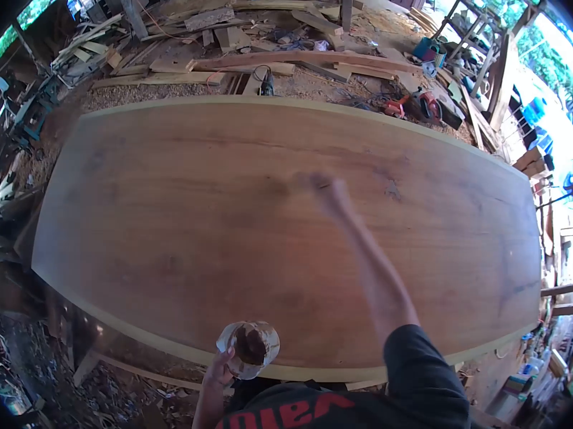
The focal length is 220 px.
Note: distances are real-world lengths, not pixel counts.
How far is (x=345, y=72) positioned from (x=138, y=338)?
223.1 cm

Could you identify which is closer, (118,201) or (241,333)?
(241,333)

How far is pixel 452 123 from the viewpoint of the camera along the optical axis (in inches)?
54.72

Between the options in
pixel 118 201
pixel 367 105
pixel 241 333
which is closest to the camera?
pixel 241 333

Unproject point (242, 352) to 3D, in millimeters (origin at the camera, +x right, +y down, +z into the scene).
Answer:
(-106, 333, 449)

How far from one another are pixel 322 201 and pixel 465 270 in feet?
1.871

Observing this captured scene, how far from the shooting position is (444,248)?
1.838 ft

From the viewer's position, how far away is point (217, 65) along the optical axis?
161.1 centimetres

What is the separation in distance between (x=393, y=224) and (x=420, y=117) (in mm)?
1577

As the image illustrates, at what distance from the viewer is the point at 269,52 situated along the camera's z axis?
5.313 ft

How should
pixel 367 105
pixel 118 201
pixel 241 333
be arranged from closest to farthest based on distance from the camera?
1. pixel 241 333
2. pixel 118 201
3. pixel 367 105

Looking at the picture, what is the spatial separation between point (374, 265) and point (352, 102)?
1.581 meters

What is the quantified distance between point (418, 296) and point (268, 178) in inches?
21.96

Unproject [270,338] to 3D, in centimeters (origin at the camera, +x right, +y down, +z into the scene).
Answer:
(-3.3, 26.1, 41.0)

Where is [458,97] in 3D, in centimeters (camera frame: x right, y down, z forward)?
(194.8, -133.6, 165.6)

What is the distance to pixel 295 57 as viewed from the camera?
5.251ft

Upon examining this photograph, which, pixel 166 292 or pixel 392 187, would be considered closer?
pixel 166 292

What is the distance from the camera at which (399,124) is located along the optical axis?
0.643 metres

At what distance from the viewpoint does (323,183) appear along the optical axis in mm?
451

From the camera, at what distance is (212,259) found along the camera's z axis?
52.7 cm

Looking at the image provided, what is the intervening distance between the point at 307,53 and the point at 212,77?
0.883 meters

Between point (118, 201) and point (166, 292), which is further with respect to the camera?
point (118, 201)

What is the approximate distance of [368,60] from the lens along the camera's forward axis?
1.523 m
